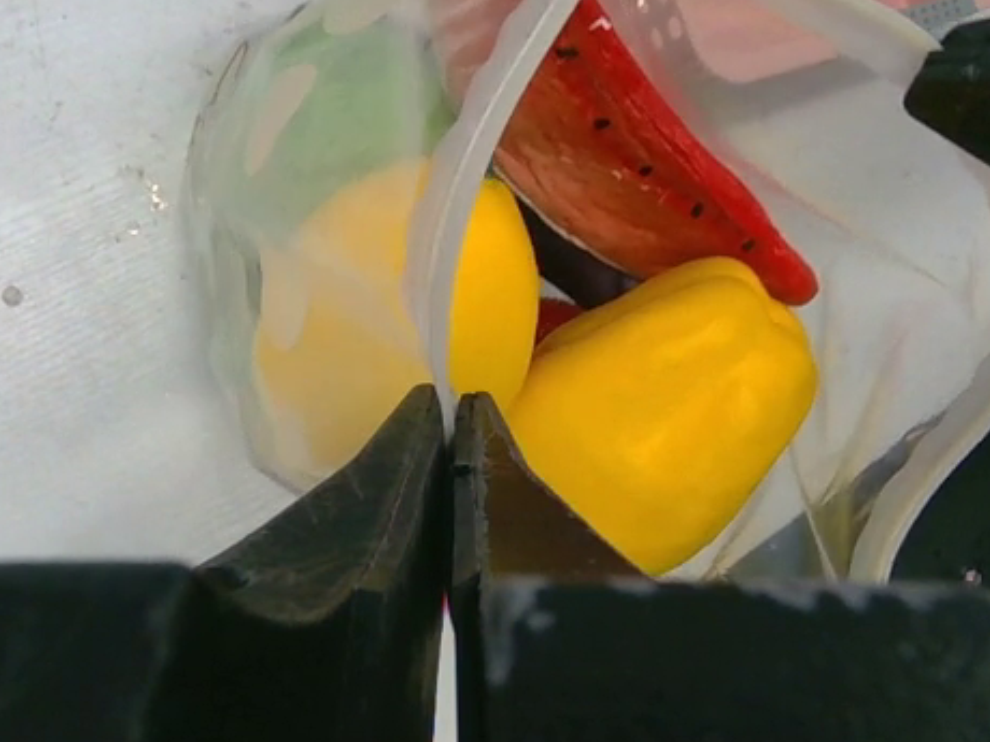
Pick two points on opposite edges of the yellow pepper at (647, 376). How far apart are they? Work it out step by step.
Actual size ≈ 6.0 cm
Edges: (586, 315), (756, 485)
Size in pixels = sqrt((756 - 586)^2 + (485 - 315)^2) = 240 px
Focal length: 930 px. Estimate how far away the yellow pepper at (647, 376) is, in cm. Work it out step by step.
Distance = focal length * actual size / size in pixels = 930 * 6.0 / 240 = 23.2 cm
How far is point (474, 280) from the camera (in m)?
0.205
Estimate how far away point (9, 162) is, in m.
0.330
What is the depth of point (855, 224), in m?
0.465
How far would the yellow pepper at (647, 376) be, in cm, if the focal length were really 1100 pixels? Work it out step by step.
Distance = focal length * actual size / size in pixels = 1100 * 6.0 / 240 = 27.5 cm
